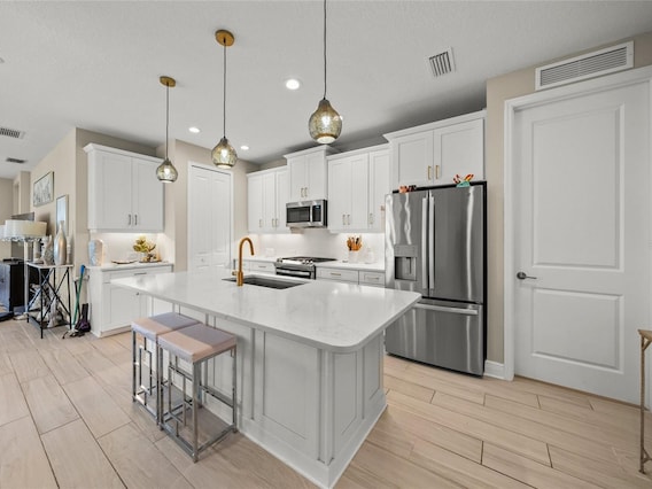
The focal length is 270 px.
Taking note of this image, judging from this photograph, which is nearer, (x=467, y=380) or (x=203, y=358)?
(x=203, y=358)

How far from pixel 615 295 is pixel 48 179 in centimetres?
745

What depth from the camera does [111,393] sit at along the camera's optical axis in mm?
2305

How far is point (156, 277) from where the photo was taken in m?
2.54

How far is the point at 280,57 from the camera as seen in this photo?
2253mm

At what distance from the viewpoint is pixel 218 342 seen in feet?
5.67

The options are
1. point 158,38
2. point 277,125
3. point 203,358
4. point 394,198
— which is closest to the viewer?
point 203,358

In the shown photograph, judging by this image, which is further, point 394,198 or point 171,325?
point 394,198

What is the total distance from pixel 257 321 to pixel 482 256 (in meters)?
2.20

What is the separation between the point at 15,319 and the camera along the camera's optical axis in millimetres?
4273

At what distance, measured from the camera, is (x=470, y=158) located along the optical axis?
2770mm

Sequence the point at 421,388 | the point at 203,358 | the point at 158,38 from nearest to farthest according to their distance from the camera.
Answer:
the point at 203,358, the point at 158,38, the point at 421,388

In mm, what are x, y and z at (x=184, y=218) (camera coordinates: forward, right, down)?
(4248, -2210, -401)

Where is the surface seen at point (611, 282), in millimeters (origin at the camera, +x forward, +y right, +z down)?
(2220, 2269, 306)

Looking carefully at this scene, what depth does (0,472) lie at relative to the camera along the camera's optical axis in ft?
4.97

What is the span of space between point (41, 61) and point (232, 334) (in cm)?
279

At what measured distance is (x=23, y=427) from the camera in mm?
1872

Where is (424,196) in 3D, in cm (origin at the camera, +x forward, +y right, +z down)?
(283, 100, -49)

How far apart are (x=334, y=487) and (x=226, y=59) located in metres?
3.07

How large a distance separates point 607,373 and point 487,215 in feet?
5.12

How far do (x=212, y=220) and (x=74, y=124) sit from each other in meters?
2.11

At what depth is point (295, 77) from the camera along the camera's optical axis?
253 cm
